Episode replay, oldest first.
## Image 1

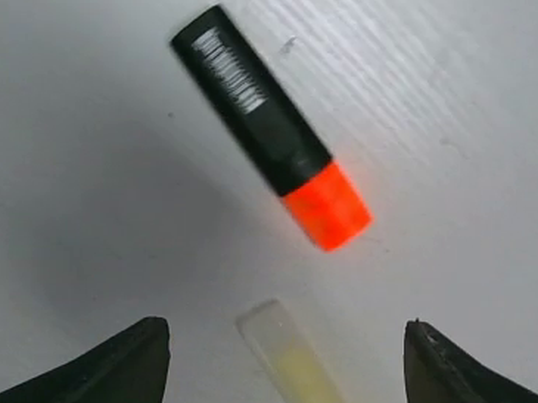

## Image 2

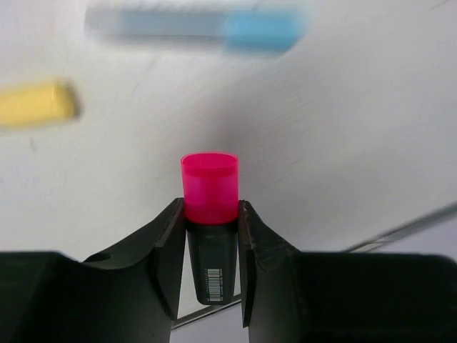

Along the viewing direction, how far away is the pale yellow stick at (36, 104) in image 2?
approx. 16.9 centimeters

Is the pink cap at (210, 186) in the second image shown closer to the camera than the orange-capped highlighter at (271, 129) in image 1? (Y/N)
Y

